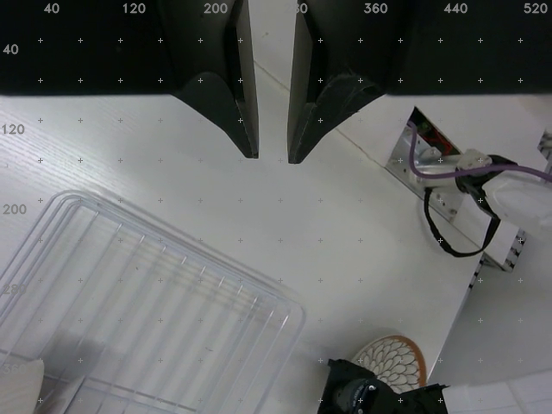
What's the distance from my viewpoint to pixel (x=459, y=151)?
66.0 cm.

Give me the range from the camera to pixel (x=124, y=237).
42.6 cm.

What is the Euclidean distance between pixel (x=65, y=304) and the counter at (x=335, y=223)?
39.4 cm.

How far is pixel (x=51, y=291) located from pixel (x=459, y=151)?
71.3 cm.

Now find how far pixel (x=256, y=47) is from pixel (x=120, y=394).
50.1 cm.

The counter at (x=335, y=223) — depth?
55.6 cm.

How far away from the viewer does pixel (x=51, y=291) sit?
39.7 cm.

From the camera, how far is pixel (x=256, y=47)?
47.7 cm.

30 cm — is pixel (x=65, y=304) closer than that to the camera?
Nope.

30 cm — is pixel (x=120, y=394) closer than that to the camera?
Nope.

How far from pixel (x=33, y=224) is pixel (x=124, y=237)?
9.9 cm.

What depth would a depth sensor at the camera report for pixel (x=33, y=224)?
38.5 cm.

